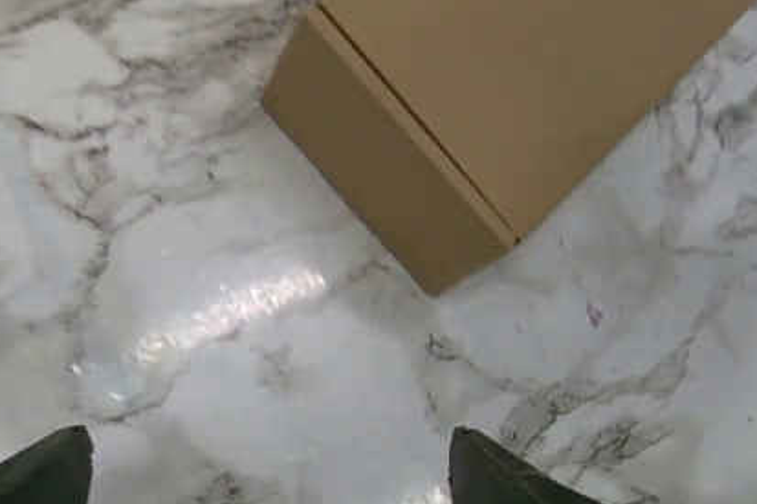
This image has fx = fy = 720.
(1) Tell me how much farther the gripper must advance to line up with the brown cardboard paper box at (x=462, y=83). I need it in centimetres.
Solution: Approximately 11.4 centimetres
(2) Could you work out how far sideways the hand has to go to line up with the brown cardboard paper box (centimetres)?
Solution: Right by 5.5 centimetres
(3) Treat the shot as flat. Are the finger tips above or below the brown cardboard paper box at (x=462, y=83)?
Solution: Below
